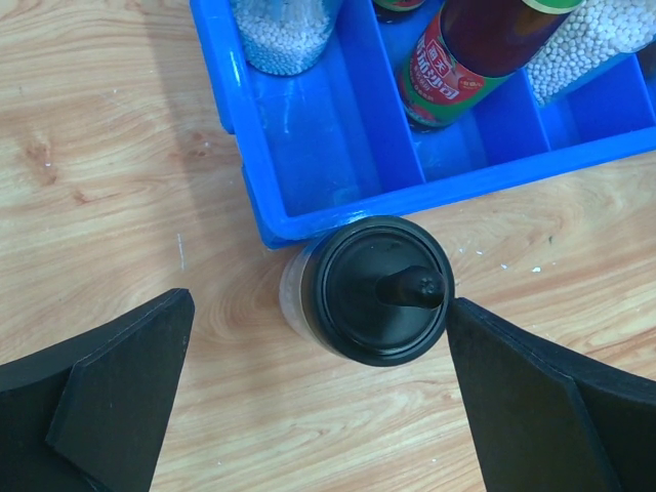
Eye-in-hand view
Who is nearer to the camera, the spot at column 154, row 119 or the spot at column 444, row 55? The spot at column 444, row 55, I think.
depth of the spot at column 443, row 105 It's 26 centimeters away.
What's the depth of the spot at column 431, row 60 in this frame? The spot at column 431, row 60 sits about 24 centimeters away.
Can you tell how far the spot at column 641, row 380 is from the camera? About 8 centimeters.
